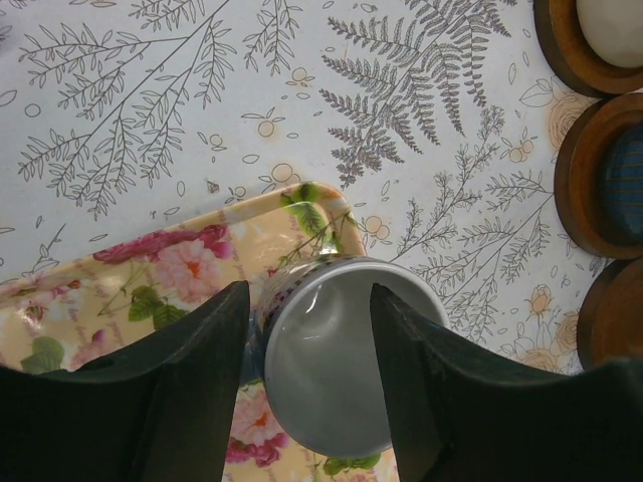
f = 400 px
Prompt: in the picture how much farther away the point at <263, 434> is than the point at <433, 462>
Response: It's 14.6 centimetres farther away.

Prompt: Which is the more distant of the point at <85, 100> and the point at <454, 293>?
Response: I think the point at <454, 293>.

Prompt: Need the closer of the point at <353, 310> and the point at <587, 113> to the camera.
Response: Going with the point at <353, 310>.

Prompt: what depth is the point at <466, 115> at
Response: About 23.5 centimetres from the camera.

